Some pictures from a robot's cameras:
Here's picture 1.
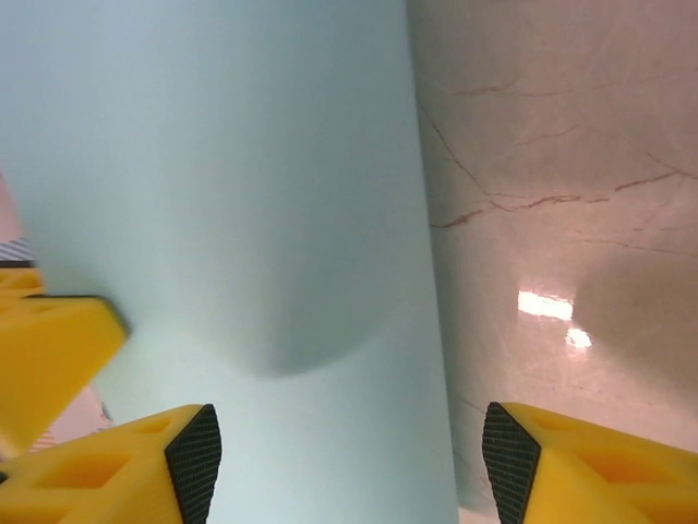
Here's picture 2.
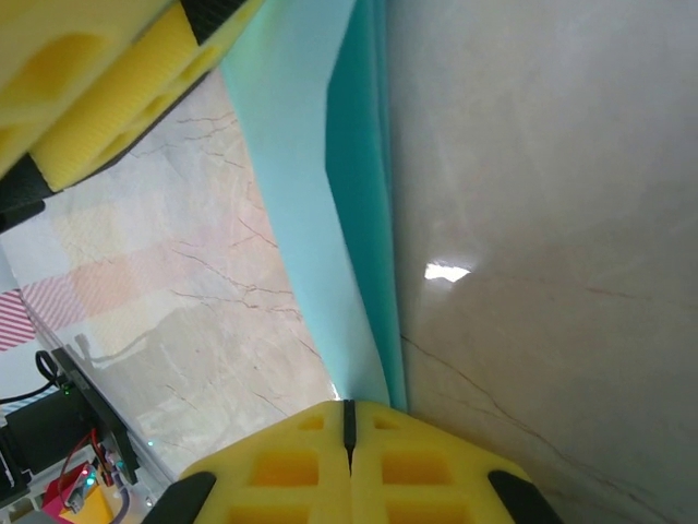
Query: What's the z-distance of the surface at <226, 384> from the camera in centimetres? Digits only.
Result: 15.6
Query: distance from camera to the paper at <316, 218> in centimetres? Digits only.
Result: 8.1
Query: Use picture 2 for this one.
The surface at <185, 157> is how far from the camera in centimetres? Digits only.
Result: 11.7
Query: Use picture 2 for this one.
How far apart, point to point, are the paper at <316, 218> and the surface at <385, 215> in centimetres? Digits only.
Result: 1.6
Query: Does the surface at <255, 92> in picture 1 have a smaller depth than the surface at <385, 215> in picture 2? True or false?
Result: False
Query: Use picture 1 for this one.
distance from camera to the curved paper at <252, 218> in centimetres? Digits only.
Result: 11.6
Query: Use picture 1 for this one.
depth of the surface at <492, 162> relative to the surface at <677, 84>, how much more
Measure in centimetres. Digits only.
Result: 2.8
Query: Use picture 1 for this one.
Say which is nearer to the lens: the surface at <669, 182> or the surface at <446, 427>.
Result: surface at <669, 182>
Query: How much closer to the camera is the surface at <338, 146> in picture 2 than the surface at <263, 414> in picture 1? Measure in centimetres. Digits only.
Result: 6.3
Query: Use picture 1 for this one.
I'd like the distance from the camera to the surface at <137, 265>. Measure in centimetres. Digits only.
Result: 12.0
